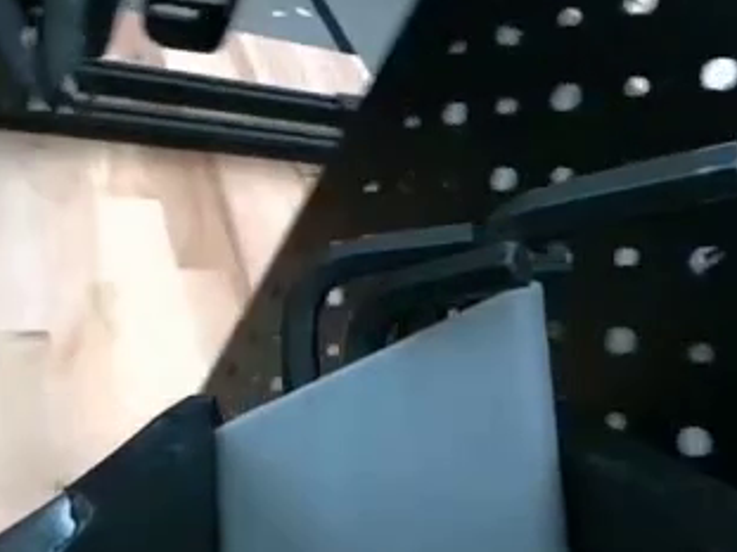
Determine the distance from the surface at (418, 415) to the surface at (652, 247). Report lengths in centimetres.
10.4
Camera distance of the surface at (418, 415), in centimetres?
8.5
Now find how far the surface at (633, 105) is from the surface at (193, 366). Report lengths in centimetres.
33.0
